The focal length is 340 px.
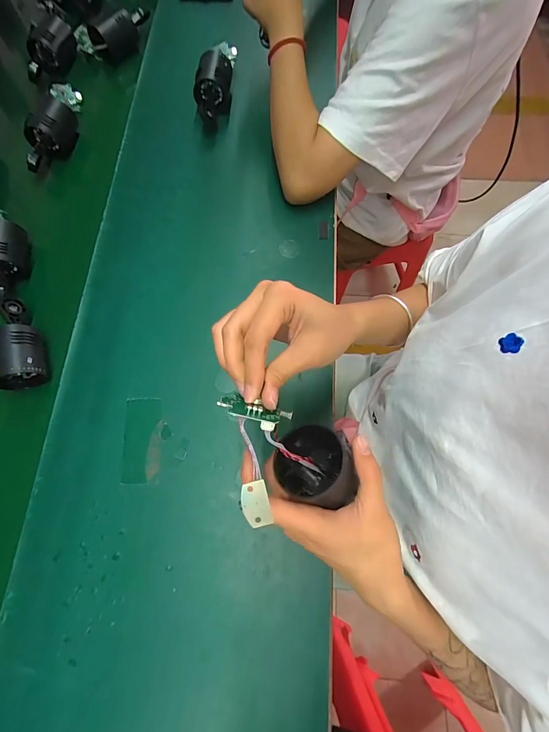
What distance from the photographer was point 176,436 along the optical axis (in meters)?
0.409

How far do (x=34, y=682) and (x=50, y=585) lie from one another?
87mm

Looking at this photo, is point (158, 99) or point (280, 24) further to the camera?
point (158, 99)

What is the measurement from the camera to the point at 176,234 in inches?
19.27

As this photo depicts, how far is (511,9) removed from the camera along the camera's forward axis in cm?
38.8

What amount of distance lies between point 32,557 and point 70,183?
0.646m

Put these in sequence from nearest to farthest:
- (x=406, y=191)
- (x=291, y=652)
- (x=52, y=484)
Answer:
(x=291, y=652) < (x=52, y=484) < (x=406, y=191)

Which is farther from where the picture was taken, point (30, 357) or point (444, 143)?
point (444, 143)

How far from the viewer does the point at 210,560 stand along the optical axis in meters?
0.371

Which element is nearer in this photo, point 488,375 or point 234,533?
point 488,375

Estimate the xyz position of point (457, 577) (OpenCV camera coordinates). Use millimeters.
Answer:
(126, 146, 234)

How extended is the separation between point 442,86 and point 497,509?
49.1 cm

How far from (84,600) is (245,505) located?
300 mm

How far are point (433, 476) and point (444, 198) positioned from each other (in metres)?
0.731

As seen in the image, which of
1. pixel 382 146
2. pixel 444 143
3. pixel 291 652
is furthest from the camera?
pixel 444 143

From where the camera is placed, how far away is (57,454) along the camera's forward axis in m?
0.404

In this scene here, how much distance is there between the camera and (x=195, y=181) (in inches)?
20.93

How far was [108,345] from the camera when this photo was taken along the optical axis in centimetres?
44.2

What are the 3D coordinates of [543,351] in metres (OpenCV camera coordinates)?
(0.161, -0.009, 0.203)

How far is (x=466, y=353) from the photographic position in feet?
0.801

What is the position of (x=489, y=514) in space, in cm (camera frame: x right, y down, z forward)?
(14.0, 9.7, 22.0)

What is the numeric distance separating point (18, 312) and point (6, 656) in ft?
1.274

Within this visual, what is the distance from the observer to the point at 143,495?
390 millimetres
